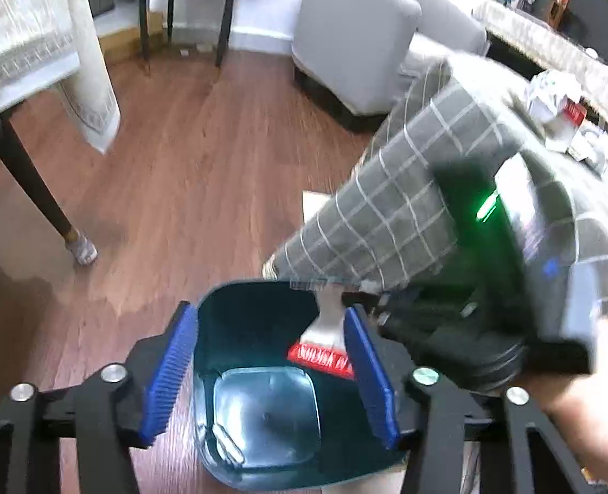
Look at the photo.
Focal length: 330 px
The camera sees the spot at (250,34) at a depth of 56.4 inches.
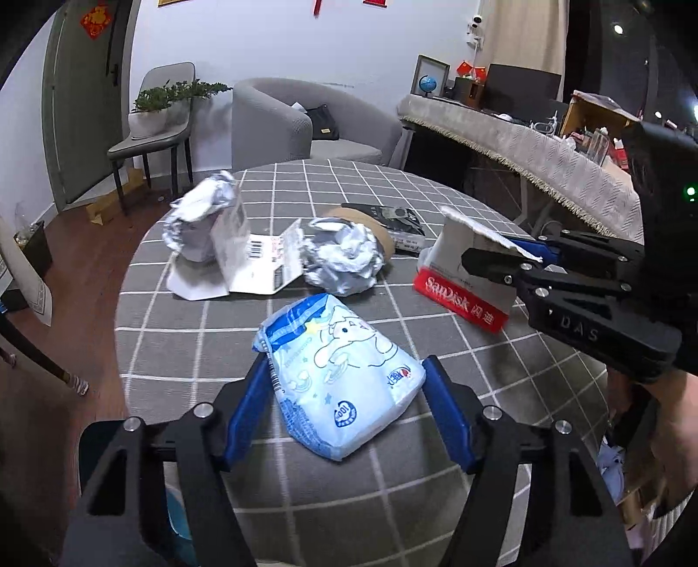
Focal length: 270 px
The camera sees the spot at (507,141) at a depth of 30.4 inches.
